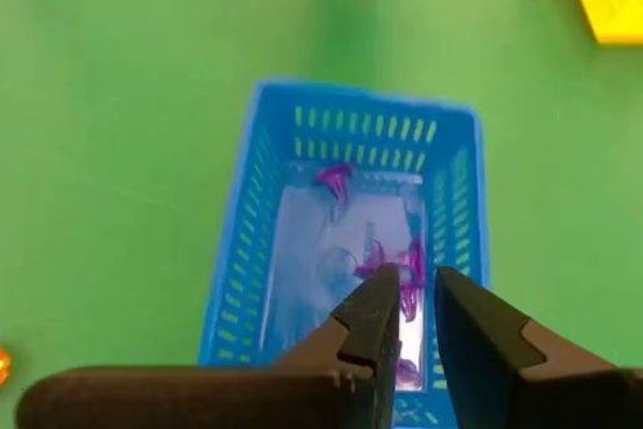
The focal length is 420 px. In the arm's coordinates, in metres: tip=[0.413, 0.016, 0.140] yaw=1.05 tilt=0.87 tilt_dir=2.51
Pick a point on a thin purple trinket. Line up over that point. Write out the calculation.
Thin purple trinket: at (409, 273)
Going straight down, the gripper lands at: (367, 358)
Gap right in the image ≈ 0.021 m
Gap up in the image ≈ 0.044 m
Image right, in the arm's axes = (cos(yaw), sin(yaw)) = (cos(1.05), sin(1.05)) = (0.498, 0.867)
Image up, in the arm's axes = (-sin(yaw), cos(yaw)) = (-0.867, 0.498)
Move = gap right * image right + gap up * image up = 0.021 * (0.498, 0.867) + 0.044 * (-0.867, 0.498) = (-0.028, 0.040) m
New position = tip + move = (0.413, 0.016) + (-0.028, 0.040) = (0.385, 0.056) m
Length of the move = sqrt((-0.028)^2 + 0.040^2) = 0.049 m
Lined up already (within 0.02 m)? 0.049 >= 0.02, so no
